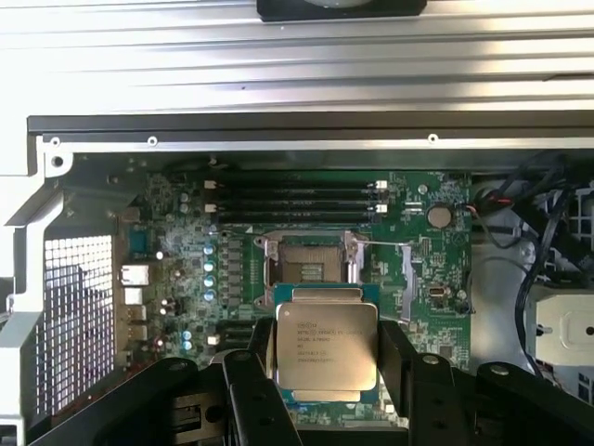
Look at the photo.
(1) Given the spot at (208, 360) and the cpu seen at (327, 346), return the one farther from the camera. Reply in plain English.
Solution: Measured from the camera, the farther of the spot at (208, 360) and the cpu seen at (327, 346) is the spot at (208, 360).
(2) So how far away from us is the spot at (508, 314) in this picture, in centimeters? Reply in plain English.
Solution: The spot at (508, 314) is at a depth of 33.4 centimeters.
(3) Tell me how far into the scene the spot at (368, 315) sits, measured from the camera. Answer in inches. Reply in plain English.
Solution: The estimated depth of the spot at (368, 315) from the camera is 5.5 inches.
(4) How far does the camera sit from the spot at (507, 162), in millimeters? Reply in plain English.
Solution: The spot at (507, 162) sits 279 millimeters from the camera.
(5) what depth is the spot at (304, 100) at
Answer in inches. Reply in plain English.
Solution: The range from the camera to the spot at (304, 100) is 13.5 inches.
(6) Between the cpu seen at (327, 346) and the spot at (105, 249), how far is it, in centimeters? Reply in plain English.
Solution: In the real scene, the spot at (105, 249) and the cpu seen at (327, 346) are separated by 22.8 centimeters, point to point.
